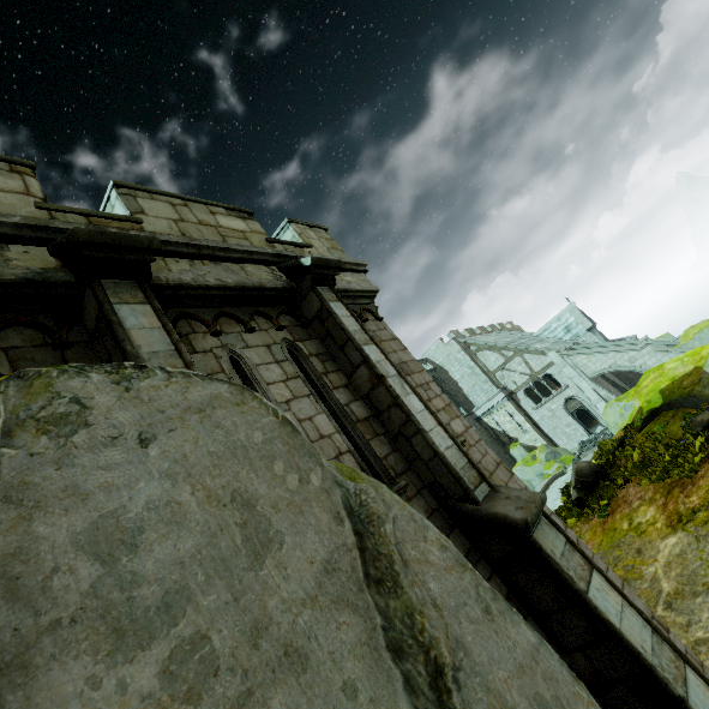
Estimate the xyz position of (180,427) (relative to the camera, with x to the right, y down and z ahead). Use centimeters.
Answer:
(-78, 33, 169)

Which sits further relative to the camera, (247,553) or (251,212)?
(251,212)

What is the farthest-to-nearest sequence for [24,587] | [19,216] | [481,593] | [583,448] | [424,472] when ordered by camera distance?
[583,448]
[424,472]
[19,216]
[481,593]
[24,587]

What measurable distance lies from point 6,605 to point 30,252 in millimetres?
3830

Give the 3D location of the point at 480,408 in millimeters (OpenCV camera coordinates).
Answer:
(11267, 4910, 34694)

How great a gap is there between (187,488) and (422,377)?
19.5ft

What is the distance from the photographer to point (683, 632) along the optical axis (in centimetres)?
748

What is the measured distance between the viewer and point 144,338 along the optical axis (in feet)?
11.5

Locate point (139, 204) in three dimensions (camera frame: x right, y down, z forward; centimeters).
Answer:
(-298, -206, 528)

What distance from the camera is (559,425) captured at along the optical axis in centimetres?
3212

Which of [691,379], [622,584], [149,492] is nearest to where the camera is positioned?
[149,492]

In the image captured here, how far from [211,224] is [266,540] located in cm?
556

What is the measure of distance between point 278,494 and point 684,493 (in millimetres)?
12251

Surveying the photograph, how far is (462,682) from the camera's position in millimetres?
1609

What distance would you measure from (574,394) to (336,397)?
31.6 m

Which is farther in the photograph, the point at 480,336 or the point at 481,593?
the point at 480,336

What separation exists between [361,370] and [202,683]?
14.8ft

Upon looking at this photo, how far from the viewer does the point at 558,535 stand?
186 inches

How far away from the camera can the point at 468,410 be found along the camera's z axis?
3601cm

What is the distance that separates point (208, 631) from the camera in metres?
1.25

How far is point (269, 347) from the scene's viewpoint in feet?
16.9

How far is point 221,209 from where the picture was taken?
6527 millimetres

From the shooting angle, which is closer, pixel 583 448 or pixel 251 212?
pixel 251 212
